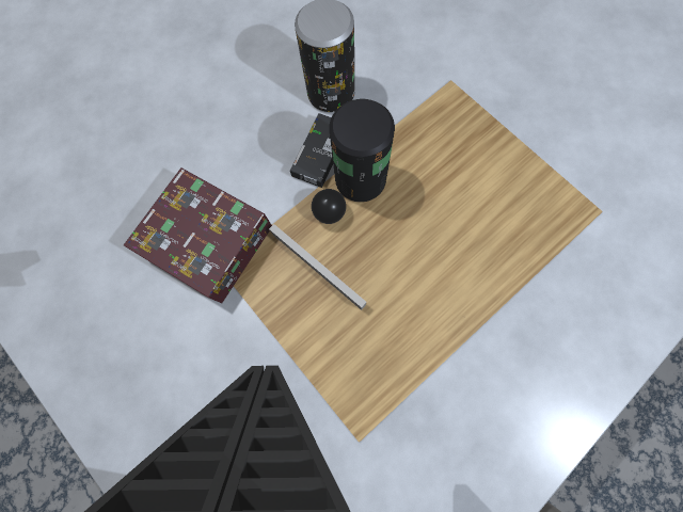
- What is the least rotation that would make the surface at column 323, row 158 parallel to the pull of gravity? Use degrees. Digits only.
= 89
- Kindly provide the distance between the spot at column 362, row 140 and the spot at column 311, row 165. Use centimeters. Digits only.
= 13
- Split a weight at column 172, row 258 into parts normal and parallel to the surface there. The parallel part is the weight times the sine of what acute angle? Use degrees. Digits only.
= 0
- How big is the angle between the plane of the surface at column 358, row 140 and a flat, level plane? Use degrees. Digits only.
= 0
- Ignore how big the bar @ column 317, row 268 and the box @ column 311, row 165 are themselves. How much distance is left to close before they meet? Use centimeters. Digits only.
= 7
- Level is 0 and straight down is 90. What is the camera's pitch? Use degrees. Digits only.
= 75
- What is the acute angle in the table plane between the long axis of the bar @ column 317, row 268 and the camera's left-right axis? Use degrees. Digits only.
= 41
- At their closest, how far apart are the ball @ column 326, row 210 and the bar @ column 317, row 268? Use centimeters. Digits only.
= 4
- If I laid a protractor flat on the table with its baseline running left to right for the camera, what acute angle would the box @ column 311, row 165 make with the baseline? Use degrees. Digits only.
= 67
